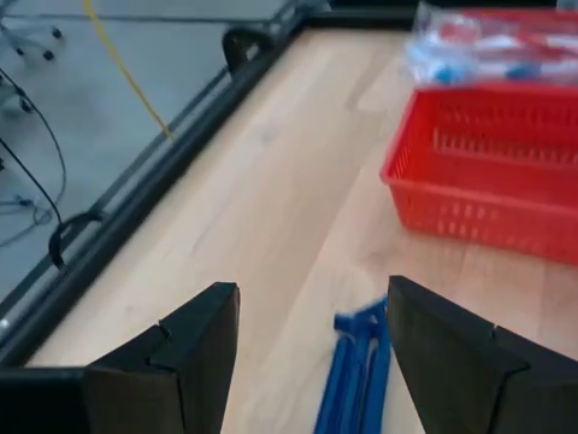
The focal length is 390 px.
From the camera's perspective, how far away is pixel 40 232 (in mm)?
1632

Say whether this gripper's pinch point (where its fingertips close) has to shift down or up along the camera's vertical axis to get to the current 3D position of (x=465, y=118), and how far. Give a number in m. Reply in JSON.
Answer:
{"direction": "up", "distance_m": 0.096}

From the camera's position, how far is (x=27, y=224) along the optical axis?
1.682 meters

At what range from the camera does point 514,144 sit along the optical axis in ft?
0.998

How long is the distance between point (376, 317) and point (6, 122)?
9.332 ft

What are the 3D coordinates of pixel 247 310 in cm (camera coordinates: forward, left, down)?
(26.8, 2.9, 6.5)

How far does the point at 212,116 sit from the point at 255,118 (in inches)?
1.77

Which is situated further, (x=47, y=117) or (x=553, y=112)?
(x=47, y=117)

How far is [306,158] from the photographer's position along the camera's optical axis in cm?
35.7

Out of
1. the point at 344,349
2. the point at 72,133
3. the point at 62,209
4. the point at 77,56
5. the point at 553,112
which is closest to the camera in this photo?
the point at 344,349

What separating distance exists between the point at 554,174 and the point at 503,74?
83mm

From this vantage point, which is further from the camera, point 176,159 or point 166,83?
point 166,83

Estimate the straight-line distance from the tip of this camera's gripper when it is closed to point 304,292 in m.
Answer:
0.163

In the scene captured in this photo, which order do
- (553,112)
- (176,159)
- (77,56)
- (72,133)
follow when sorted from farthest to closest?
(77,56) → (72,133) → (176,159) → (553,112)

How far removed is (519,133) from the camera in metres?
0.297

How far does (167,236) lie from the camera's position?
32.5 cm

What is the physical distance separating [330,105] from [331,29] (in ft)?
0.540

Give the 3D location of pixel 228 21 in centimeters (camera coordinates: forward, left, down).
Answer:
(271.2, 42.8, -136.8)

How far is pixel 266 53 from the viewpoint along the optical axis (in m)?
0.466

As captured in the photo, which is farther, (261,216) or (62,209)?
(62,209)

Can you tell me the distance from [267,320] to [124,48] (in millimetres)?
3002

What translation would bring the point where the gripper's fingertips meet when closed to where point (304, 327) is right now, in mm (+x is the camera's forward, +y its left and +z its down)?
(144, -3, 52)

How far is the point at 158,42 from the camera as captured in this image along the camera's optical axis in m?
2.682

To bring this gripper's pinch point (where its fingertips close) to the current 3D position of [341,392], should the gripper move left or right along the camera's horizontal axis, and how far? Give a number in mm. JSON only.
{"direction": "right", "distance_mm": 23}

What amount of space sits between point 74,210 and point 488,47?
1779mm

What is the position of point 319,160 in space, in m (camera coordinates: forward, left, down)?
(0.352, -0.027, -0.050)

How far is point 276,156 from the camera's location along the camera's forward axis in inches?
14.45
